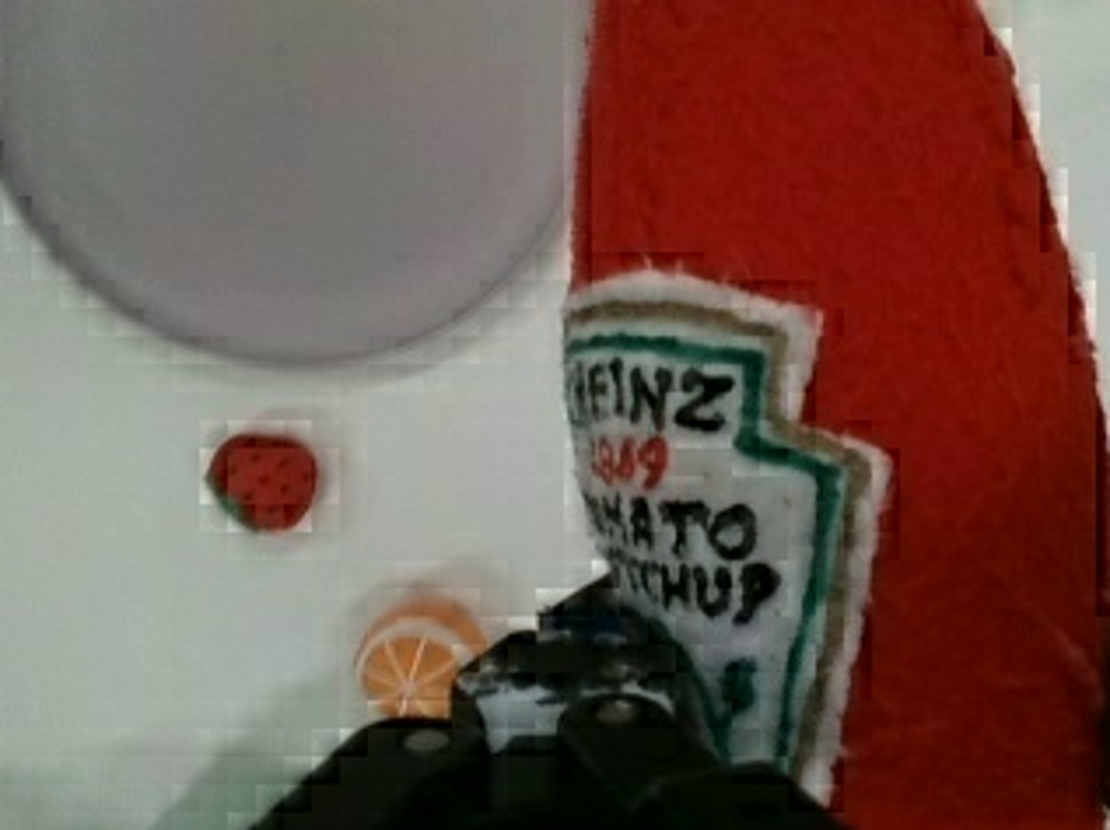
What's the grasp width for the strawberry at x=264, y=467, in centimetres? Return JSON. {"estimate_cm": 4.0}
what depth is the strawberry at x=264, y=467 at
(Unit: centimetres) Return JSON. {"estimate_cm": 41.1}
